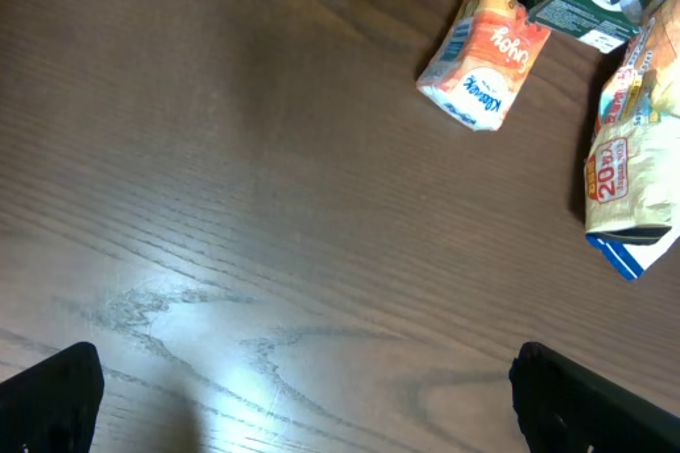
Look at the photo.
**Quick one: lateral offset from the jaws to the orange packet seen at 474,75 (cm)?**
9.8 centimeters right to line up with the orange packet seen at 474,75.

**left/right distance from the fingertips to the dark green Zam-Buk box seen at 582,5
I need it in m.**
Looks like 0.156 meters right.

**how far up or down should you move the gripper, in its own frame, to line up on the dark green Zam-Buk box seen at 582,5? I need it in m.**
The up/down offset of the dark green Zam-Buk box seen at 582,5 from the tool axis, in the gripper's frame, is 0.073 meters up.

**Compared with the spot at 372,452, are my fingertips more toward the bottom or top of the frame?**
The fingertips are nearer the top of the frame than the spot at 372,452.

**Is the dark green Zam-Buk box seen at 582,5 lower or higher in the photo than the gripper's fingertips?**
The dark green Zam-Buk box seen at 582,5 is higher in the photo.

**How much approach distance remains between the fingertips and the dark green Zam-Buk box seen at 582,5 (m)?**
Around 0.194 meters to go.

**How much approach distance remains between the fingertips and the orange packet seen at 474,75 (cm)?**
Approximately 18.4 centimeters.

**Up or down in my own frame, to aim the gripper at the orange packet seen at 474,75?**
To aim directly at the orange packet seen at 474,75, the end effector must shift, in its own frame, up.

